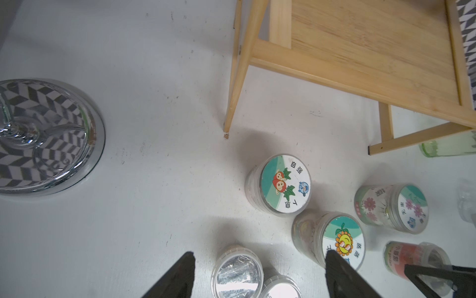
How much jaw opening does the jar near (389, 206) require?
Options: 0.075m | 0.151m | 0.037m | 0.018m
0.075m

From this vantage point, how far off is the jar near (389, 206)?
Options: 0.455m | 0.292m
0.292m

